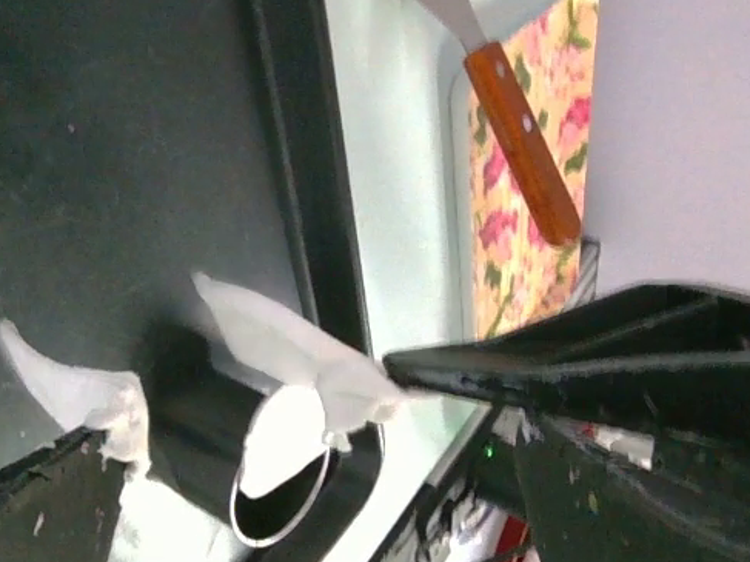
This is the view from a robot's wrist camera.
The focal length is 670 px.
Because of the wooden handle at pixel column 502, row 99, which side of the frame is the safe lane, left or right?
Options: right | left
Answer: left
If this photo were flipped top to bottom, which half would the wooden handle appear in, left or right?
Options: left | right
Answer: right
